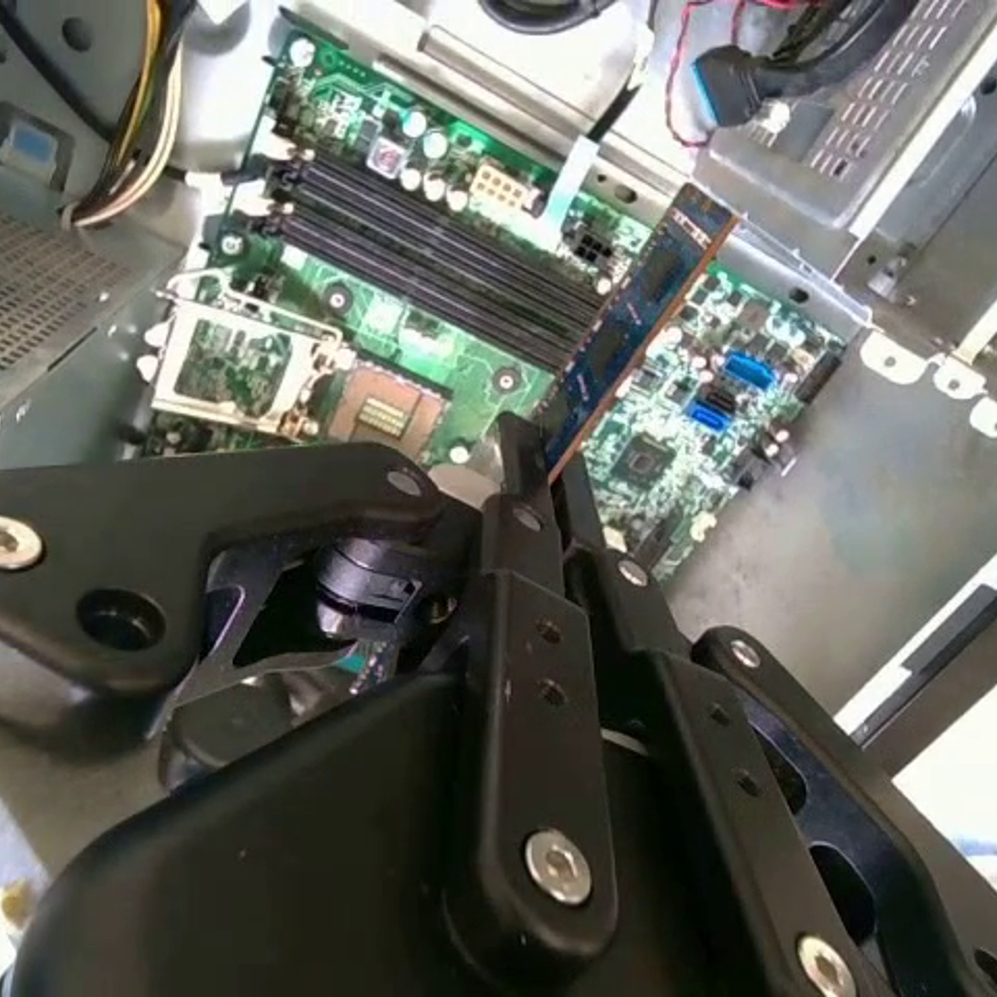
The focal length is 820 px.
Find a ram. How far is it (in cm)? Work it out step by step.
Position in the image: (642, 335)
Edges: (544, 457), (712, 200)
Apparent span = √((712 - 544)² + (457 - 200)²) = 307 px
Physical span ≈ 5.1 cm
Depth = focal length × physical span / apparent span = 820 × 5.1 / 307 = 13.6 cm
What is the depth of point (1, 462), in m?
0.202
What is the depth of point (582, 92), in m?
0.298
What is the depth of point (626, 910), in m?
0.069
